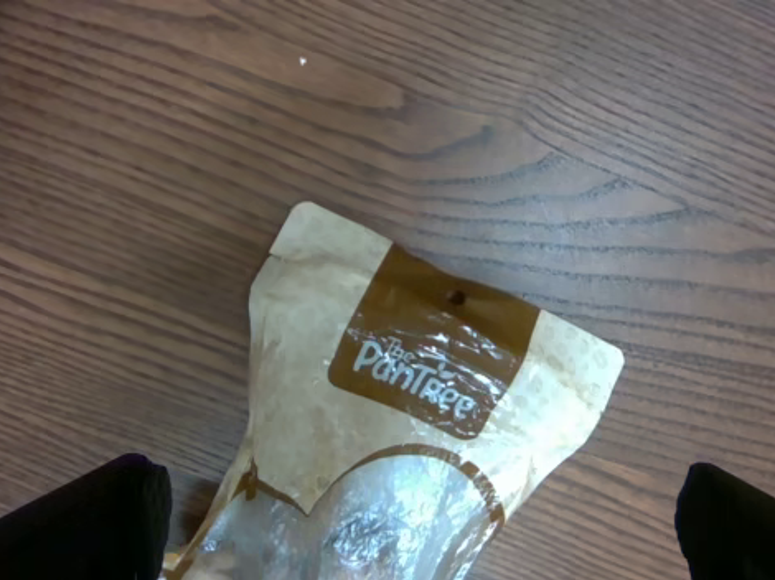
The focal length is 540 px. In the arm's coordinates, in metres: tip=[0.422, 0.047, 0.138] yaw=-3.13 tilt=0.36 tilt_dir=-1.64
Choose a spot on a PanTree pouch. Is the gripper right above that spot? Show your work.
PanTree pouch: at (429, 388)
Spot straight below the gripper: (408, 353)
Gap right in the image ≈ 0.009 m
Gap up in the image ≈ -0.015 m
Image right, in the arm's axes = (cos(yaw), sin(yaw)) = (cos(-3.13), sin(-3.13)) = (-1.000, -0.012)
Image up, in the arm's axes = (-sin(yaw), cos(yaw)) = (0.012, -1.000)
Move = gap right × image right + gap up × image up = 0.009 × (-1.000, -0.012) + (-0.015) × (0.012, -1.000) = (-0.009, 0.015) m
Goal = tip + move = (0.422, 0.047) + (-0.009, 0.015) = (0.413, 0.062) m
Length of the move = √((-0.009)² + 0.015²) = 0.017 m
Lined up (within 0.02 m)? 0.017 < 0.02, so yes
